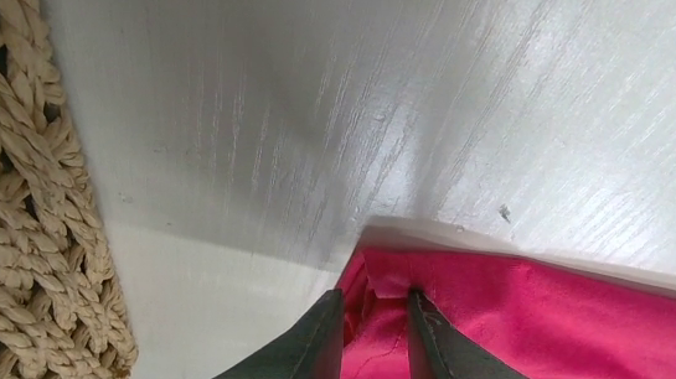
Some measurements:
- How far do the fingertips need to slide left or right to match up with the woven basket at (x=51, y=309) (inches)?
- 3 inches left or so.
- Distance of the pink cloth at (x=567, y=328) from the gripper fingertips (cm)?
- Estimated at 7 centimeters.
